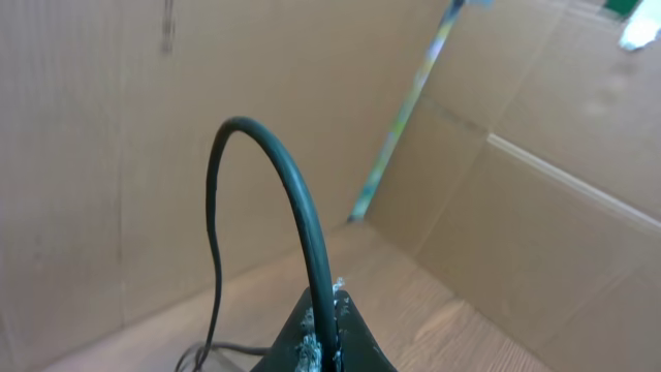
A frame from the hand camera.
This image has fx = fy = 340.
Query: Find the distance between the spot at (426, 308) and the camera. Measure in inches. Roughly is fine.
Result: 35 inches
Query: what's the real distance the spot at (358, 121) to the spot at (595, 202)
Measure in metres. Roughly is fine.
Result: 0.55 metres
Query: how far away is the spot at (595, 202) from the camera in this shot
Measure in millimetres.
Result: 726 millimetres
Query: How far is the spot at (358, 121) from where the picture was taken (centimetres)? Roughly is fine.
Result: 82 centimetres
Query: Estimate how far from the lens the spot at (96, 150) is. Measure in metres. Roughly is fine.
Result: 0.41 metres
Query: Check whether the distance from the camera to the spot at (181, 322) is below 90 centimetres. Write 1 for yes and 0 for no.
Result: 1
